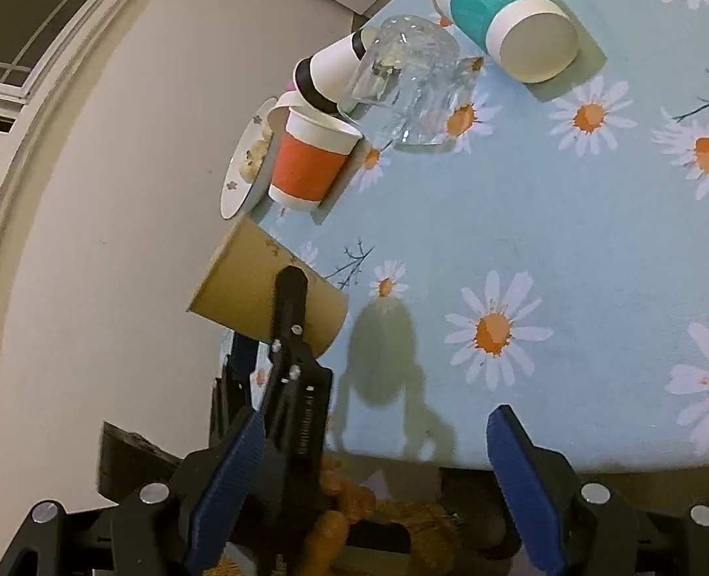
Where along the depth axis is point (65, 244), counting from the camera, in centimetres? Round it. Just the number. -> 70
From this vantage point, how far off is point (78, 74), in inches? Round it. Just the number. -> 30
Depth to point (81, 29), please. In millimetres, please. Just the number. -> 757
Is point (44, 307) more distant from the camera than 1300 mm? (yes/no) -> no
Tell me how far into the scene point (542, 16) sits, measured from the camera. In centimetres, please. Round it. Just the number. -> 16
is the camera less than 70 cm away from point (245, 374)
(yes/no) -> yes
